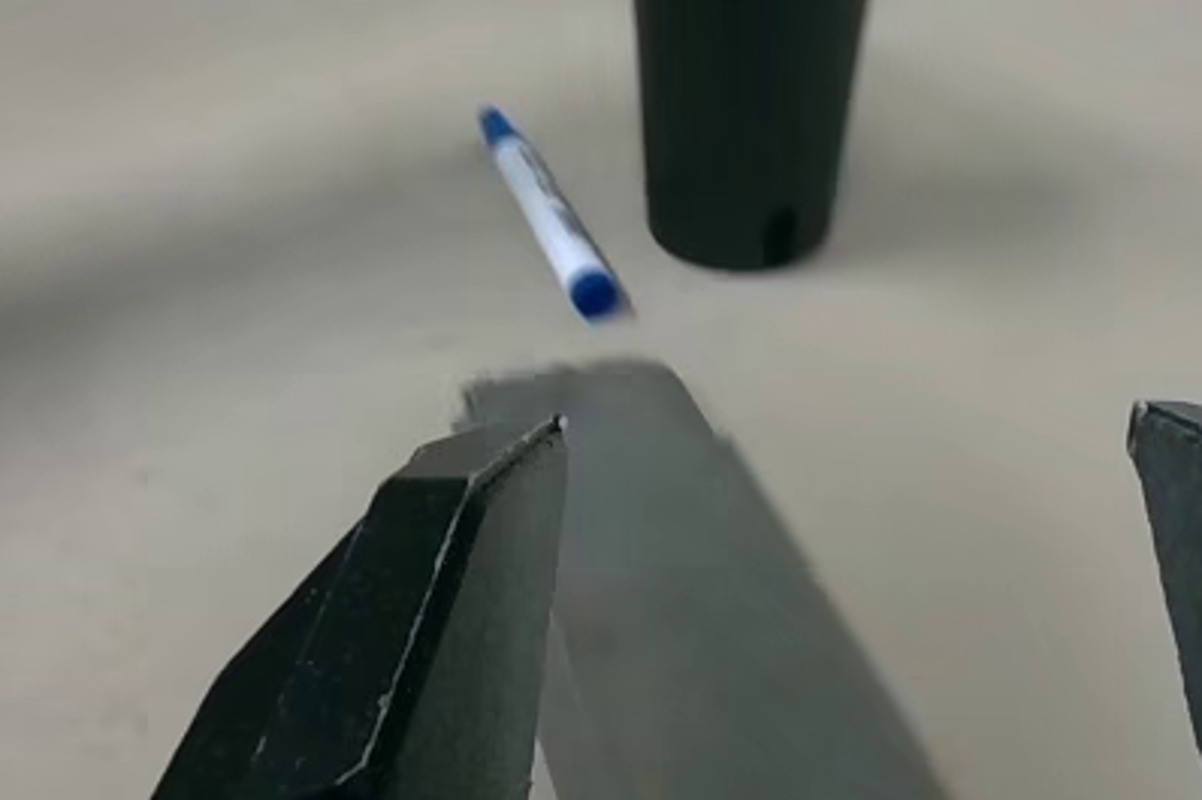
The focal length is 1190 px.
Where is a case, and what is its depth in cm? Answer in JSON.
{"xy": [738, 698], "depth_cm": 19.9}
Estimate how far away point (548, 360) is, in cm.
31.4
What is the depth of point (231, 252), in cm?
35.0
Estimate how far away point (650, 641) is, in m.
0.208
